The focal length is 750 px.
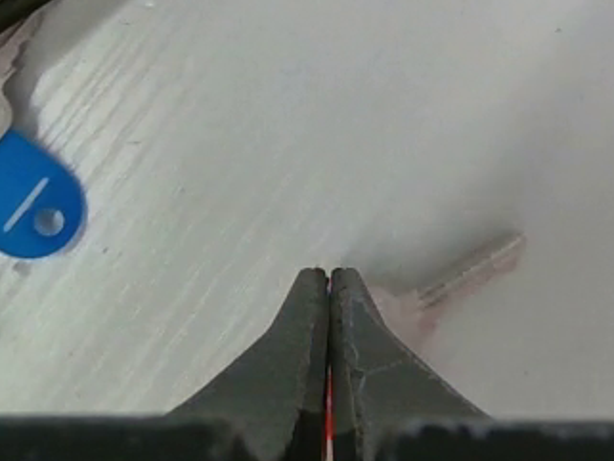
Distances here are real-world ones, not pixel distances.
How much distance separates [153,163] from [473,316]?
8.0 cm

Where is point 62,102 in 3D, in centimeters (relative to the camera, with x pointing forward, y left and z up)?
(16.5, 5.4, 2.8)

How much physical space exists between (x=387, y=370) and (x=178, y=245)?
0.281 feet

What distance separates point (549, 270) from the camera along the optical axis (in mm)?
172

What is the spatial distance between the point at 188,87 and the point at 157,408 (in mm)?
72

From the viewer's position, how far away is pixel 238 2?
0.544ft

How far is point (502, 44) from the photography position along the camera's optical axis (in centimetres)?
16.9

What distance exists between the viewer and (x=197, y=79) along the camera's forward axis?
0.166 m

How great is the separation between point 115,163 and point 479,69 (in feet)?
0.278

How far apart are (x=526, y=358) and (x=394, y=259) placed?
0.127ft

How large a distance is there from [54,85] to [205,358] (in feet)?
0.226

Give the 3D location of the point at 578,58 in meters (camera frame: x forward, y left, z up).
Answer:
(0.170, -0.063, 0.040)

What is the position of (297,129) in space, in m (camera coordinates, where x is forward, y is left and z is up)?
(0.168, 0.002, 0.023)

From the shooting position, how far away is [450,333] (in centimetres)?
17.1

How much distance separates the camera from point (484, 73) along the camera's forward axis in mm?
169

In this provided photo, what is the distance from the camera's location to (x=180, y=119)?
16.7 cm

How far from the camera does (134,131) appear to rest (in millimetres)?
166

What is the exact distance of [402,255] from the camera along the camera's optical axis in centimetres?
17.0
